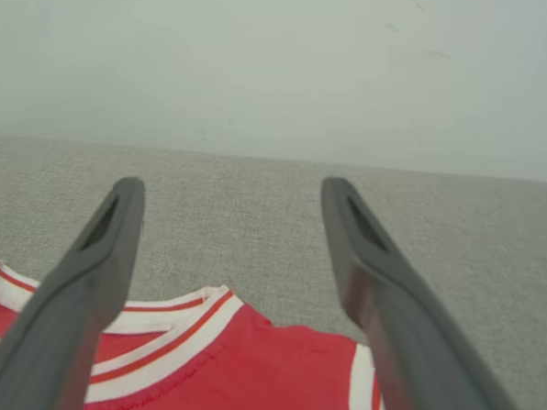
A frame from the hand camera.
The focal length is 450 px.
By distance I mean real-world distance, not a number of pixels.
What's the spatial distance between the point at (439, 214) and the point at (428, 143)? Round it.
24 centimeters or so.

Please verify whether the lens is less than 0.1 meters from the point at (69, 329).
Yep

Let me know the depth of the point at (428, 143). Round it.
Approximately 58 centimeters.

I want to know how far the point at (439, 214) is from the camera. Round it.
36 centimeters from the camera.

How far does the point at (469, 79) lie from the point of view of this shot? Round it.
It's 53 centimeters away.

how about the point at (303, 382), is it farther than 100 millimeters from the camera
Yep

